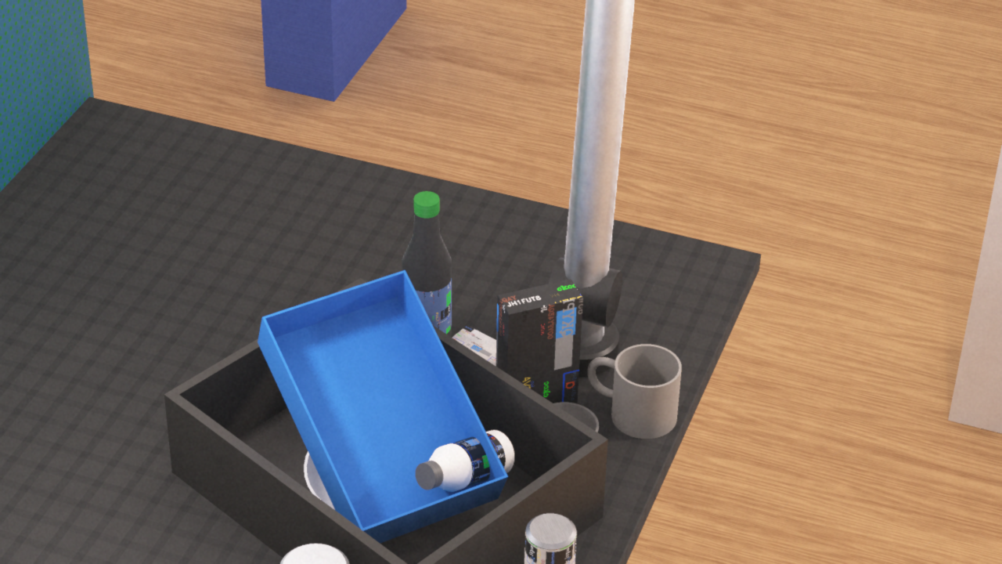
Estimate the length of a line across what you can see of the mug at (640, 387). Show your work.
Actual size ≈ 11.1 cm
Edges: (627, 347), (656, 437)
Size in pixels = √((656 − 627)² + (437 − 347)²) = 95 px
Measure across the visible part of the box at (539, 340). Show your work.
Actual size ≈ 10.0 cm
Edges: (496, 339), (580, 341)
Size in pixels = √((580 − 496)² + (341 − 339)²) = 84 px
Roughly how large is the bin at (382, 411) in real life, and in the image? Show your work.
Actual size ≈ 28.5 cm
Edges: (329, 294), (434, 522)
Size in pixels = √((434 − 329)² + (522 − 294)²) = 251 px
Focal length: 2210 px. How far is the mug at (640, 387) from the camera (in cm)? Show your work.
Depth = focal length × actual size / size in pixels = 2210 × 11.1 / 95 = 258.2 cm
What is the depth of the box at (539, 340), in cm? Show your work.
Depth = focal length × actual size / size in pixels = 2210 × 10.0 / 84 = 263.1 cm
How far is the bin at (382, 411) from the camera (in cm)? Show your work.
Depth = focal length × actual size / size in pixels = 2210 × 28.5 / 251 = 250.9 cm
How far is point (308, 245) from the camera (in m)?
2.891
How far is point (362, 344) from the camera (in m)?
2.508
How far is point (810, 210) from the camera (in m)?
4.529
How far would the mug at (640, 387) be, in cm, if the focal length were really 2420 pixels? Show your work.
Depth = focal length × actual size / size in pixels = 2420 × 11.1 / 95 = 282.8 cm
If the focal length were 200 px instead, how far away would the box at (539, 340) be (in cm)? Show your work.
Depth = focal length × actual size / size in pixels = 200 × 10.0 / 84 = 23.8 cm
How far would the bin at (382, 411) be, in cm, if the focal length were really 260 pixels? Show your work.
Depth = focal length × actual size / size in pixels = 260 × 28.5 / 251 = 29.5 cm
